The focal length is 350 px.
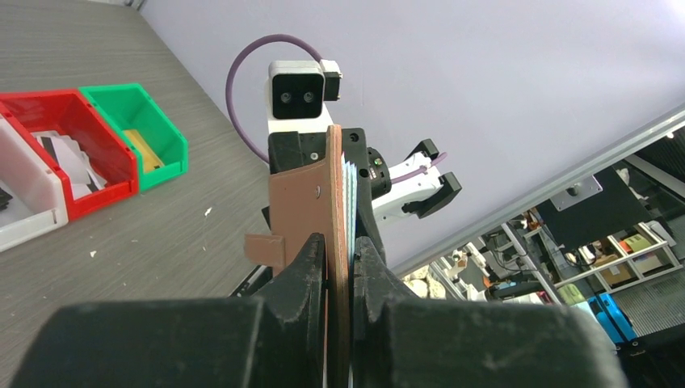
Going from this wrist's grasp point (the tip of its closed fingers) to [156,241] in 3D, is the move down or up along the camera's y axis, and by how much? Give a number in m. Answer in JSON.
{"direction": "down", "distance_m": 0.059}

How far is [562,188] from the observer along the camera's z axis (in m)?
0.79

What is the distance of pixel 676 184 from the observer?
4329 mm

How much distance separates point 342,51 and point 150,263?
61.3 centimetres

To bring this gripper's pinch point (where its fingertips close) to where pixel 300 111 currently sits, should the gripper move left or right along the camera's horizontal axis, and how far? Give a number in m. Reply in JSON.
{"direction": "left", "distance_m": 0.031}

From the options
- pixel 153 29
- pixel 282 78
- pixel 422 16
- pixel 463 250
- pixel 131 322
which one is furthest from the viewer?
pixel 463 250

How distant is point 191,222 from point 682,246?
5429mm

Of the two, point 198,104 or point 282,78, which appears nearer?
point 282,78

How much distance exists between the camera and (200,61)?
0.94 m

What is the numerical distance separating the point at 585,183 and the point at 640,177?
4861 millimetres

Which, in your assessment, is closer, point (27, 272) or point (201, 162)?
point (27, 272)

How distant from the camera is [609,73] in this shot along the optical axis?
70.6cm

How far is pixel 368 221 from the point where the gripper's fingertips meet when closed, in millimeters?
78

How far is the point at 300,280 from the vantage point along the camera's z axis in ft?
0.29

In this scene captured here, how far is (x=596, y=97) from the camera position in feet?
2.38

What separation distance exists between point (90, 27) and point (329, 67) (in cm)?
75.8

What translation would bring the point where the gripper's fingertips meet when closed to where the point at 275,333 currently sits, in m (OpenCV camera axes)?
(-0.005, -0.003, -0.113)

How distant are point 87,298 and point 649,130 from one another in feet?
3.41

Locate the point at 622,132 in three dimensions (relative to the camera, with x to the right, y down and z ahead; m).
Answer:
(0.597, -0.136, 0.735)

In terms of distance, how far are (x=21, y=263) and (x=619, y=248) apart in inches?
213.25

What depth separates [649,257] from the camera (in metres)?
4.08

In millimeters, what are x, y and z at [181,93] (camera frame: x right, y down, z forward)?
(-398, -255, 860)

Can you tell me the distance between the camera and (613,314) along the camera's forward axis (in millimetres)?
3902

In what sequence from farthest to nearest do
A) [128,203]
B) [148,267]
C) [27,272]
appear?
[128,203], [148,267], [27,272]

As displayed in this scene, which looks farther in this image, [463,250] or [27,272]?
[463,250]

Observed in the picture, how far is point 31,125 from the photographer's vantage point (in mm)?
527

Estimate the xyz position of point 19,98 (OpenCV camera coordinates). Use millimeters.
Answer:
(-443, -135, 475)
